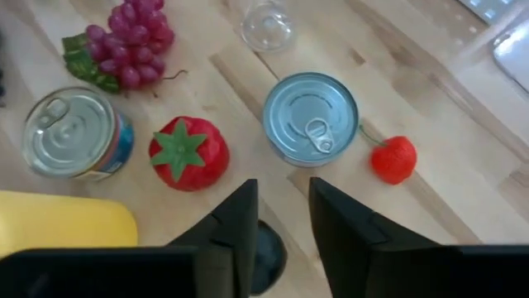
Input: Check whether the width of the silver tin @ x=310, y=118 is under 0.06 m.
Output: Nope.
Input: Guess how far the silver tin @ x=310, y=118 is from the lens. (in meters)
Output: 0.24 m.
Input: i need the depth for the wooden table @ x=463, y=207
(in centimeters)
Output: 24 cm.
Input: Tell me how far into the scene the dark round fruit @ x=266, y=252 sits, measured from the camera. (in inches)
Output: 8 in.
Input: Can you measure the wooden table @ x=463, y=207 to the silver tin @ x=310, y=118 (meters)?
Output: 0.16 m.
